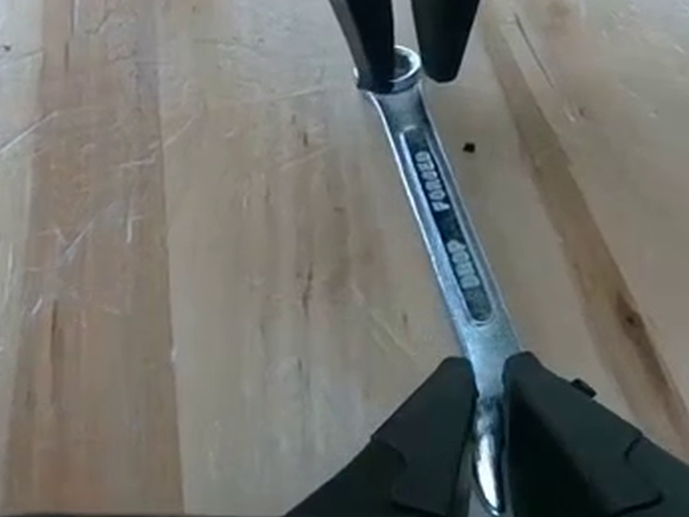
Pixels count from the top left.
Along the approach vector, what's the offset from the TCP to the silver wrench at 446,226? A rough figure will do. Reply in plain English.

Counting only the direction the gripper points, the silver wrench at 446,226 is ahead of the jaw tips by 0.03 meters.

